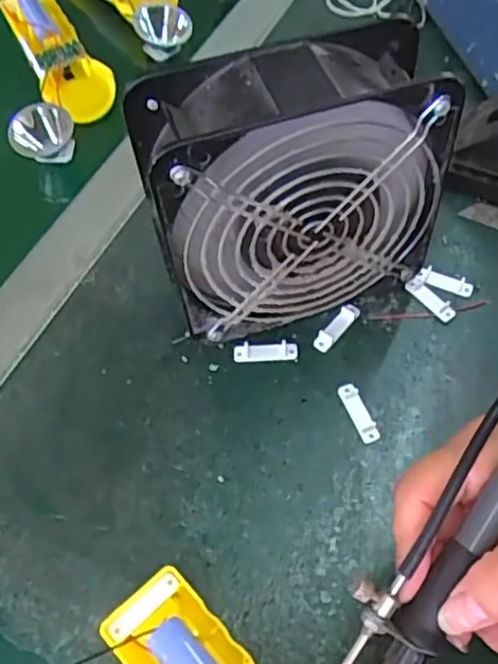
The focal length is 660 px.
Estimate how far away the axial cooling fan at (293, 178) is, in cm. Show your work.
Edges: (143, 189), (465, 97)
Real size ≈ 17.9 cm
Apparent size = √((465 - 143)² + (189 - 97)²) = 335 px
Depth = focal length × real size / apparent size = 660 × 17.9 / 335 = 35.3 cm
